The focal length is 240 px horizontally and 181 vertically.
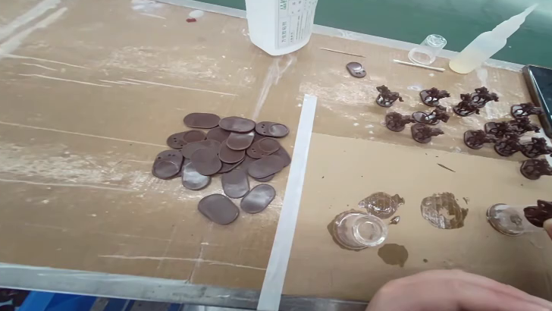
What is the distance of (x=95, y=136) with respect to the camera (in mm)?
251

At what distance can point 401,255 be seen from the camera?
198mm

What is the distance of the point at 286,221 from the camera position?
0.214m

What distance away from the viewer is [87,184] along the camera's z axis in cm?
23.3

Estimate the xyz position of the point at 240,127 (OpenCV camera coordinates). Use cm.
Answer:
(-3.4, -3.8, 24.9)

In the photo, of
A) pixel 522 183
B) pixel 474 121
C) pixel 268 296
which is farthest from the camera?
pixel 474 121

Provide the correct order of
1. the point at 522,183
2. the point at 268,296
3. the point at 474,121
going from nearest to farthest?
the point at 268,296
the point at 522,183
the point at 474,121

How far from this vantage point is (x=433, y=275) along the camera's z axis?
152 millimetres

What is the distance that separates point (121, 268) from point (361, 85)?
0.327 m

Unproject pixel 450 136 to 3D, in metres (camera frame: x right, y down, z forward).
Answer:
(0.208, -0.030, 0.256)

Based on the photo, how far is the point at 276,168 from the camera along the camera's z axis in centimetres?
23.4

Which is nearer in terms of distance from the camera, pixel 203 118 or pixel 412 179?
pixel 412 179

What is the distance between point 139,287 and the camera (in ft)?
0.658

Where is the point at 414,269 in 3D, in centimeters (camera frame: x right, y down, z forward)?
(11.6, 12.7, 19.5)

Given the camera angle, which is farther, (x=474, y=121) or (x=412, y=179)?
(x=474, y=121)

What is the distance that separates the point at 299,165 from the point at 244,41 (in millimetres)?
233

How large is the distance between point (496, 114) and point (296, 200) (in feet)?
0.989

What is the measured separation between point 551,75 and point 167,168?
54.0 centimetres

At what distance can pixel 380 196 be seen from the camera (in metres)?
0.219

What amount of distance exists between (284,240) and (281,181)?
2.56 inches

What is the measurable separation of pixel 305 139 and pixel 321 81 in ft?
0.360

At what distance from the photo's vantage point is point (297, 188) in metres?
0.225
